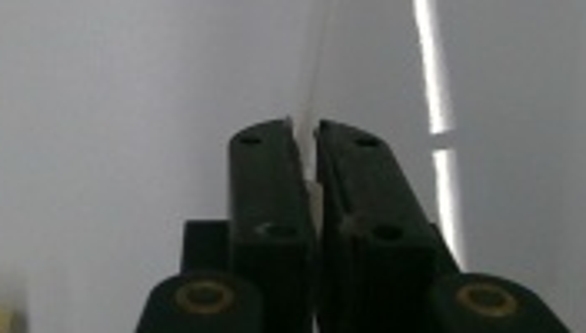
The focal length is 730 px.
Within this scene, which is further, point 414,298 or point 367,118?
point 367,118

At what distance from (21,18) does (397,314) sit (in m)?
0.104

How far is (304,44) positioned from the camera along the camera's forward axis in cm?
14.9

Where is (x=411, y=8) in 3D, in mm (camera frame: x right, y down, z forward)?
(25, -33, 153)

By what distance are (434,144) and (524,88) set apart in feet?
0.078

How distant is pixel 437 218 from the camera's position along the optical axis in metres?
0.143

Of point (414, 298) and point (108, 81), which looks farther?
point (108, 81)

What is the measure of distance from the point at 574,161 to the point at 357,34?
5.1cm

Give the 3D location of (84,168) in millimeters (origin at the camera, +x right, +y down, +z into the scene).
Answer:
(-41, 0, 139)

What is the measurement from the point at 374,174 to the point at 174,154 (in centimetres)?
6.2

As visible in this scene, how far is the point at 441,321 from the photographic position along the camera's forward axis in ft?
0.225

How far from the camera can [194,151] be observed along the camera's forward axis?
0.142 m

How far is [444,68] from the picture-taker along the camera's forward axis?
152 mm

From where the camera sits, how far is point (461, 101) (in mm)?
151

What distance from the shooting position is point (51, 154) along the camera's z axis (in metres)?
0.138

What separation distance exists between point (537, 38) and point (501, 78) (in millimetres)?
12

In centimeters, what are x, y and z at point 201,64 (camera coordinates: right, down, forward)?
(-1.9, -2.1, 14.5)

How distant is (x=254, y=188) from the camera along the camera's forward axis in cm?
8.6

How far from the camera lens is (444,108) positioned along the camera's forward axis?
0.494ft
